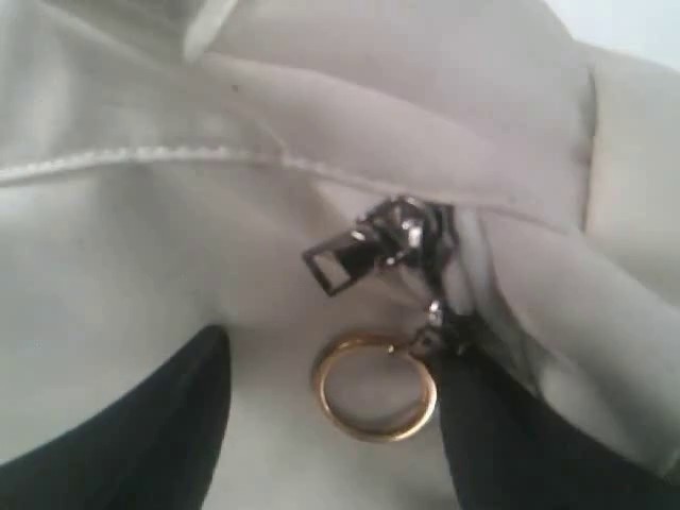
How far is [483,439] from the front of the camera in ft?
0.301

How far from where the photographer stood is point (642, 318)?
0.268 ft

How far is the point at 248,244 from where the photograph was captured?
0.356ft

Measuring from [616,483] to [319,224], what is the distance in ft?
0.212

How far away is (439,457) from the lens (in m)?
0.115

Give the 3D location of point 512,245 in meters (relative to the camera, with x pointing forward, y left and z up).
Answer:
(0.091, -0.030, -0.002)

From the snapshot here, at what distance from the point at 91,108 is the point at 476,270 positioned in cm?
8.1

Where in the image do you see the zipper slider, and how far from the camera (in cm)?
[383, 250], 9.7 cm

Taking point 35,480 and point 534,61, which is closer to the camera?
point 35,480

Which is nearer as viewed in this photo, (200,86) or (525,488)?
(525,488)

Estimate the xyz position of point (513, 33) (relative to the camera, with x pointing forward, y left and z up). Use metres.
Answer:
(0.110, -0.036, 0.042)

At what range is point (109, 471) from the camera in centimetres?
6.4

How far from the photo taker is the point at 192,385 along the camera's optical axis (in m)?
0.091

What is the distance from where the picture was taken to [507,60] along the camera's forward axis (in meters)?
0.108

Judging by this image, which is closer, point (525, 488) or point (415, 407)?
point (525, 488)

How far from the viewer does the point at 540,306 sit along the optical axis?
89 mm

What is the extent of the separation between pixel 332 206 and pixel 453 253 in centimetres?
2.5
